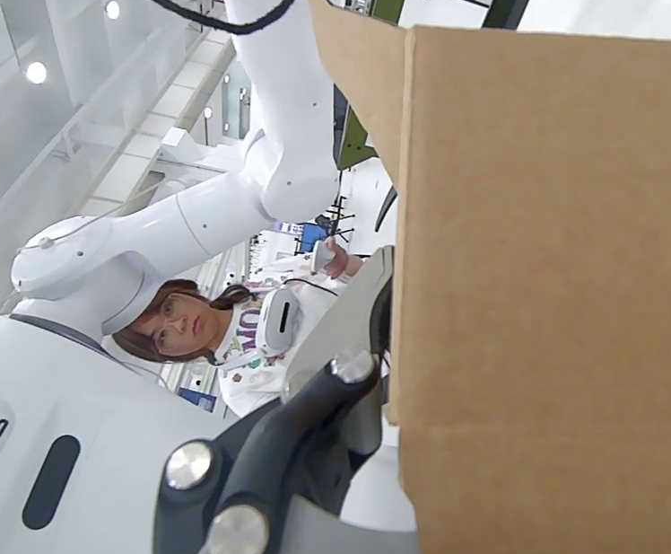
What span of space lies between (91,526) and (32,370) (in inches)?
5.48

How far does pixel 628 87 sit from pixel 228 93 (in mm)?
6969

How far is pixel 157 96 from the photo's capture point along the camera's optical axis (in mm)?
6157

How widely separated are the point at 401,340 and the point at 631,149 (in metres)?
0.055

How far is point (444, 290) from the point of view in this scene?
64mm

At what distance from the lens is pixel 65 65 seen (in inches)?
195.25

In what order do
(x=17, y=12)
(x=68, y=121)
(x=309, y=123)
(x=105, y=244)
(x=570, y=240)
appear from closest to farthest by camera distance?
(x=570, y=240)
(x=309, y=123)
(x=105, y=244)
(x=17, y=12)
(x=68, y=121)

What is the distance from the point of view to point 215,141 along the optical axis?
249.00 inches

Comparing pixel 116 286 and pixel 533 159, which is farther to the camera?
pixel 116 286

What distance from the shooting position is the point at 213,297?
44.51 inches

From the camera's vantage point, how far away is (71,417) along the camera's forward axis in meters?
0.405

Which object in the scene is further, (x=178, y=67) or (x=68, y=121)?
(x=178, y=67)

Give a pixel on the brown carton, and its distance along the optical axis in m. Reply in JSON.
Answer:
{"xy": [619, 328], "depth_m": 0.058}

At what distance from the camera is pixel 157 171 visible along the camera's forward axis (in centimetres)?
577.6

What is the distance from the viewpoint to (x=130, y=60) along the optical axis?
18.647 feet

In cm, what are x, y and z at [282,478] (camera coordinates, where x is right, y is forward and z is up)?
(-0.8, 6.9, -3.0)

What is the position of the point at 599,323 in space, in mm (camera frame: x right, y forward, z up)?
(39, 59, -7)
